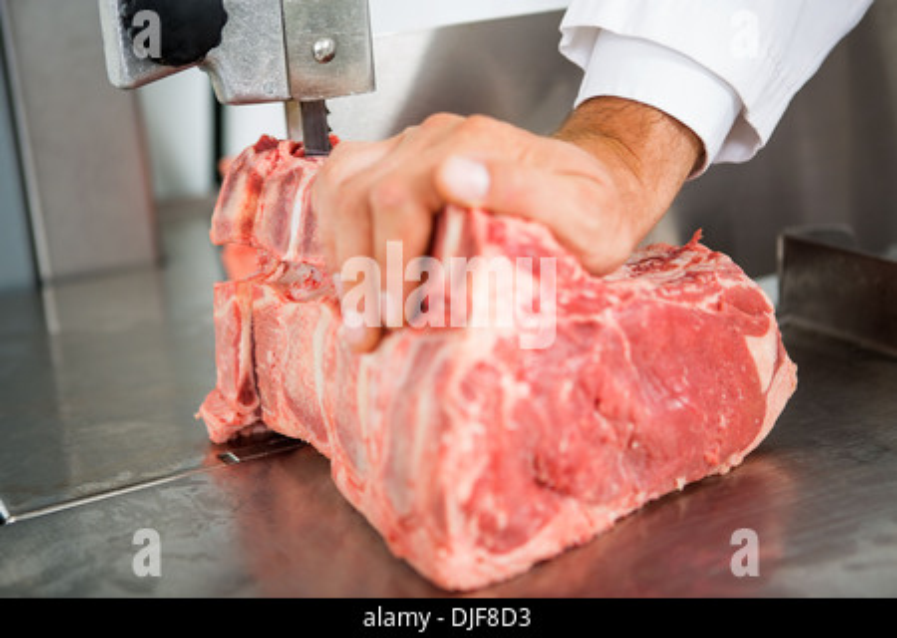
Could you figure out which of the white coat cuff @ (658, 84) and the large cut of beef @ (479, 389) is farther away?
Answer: The white coat cuff.
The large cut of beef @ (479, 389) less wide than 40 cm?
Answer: Yes.
